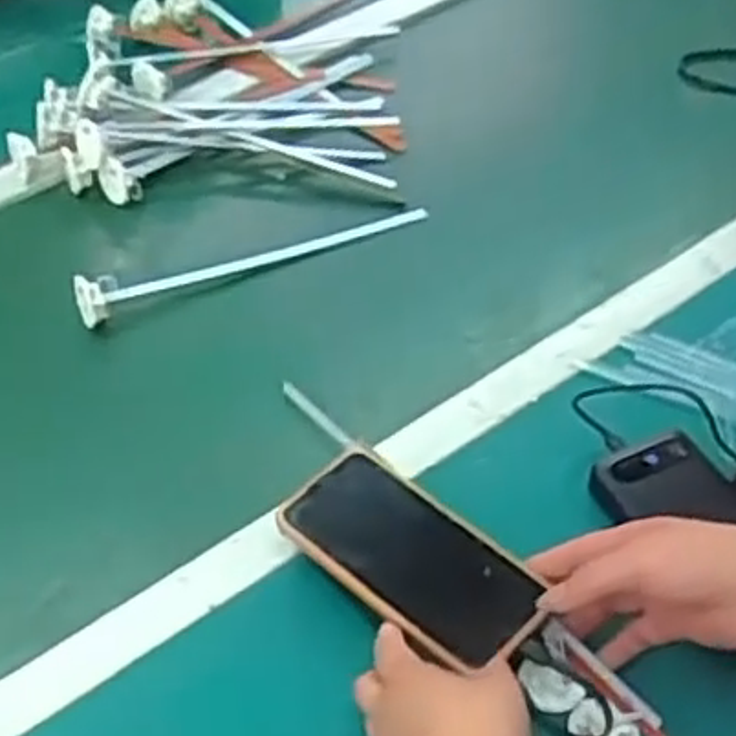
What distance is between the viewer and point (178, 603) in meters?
0.686

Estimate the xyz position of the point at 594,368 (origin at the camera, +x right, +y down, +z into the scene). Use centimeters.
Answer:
(15.8, 0.2, 80.2)

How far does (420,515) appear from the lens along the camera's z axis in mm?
685

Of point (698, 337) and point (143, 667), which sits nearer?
point (143, 667)

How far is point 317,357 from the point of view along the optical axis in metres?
0.889

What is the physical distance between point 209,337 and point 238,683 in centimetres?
32.2

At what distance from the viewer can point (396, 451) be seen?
0.778m

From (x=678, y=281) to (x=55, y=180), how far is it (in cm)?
51.5

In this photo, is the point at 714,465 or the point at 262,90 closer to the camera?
the point at 714,465

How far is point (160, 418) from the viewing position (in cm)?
84.3

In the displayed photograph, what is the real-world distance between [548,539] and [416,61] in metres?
0.544

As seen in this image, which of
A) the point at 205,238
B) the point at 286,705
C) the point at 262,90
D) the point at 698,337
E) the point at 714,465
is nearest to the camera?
the point at 286,705

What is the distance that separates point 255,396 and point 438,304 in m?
0.167

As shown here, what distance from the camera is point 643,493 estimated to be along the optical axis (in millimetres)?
721

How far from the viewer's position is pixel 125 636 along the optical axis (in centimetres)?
67.4

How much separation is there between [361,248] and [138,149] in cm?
20.8

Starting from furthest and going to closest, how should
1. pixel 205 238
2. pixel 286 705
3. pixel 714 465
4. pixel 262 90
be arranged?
pixel 262 90 > pixel 205 238 > pixel 714 465 > pixel 286 705

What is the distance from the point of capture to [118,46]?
3.524 ft

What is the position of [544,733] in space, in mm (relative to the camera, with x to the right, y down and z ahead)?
(101, 208, 628)

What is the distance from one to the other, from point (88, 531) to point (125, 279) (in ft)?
0.648

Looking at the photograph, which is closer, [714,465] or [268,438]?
[714,465]

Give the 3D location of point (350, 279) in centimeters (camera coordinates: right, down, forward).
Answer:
(-1.5, -7.0, 92.5)

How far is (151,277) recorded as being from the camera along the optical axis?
2.881ft
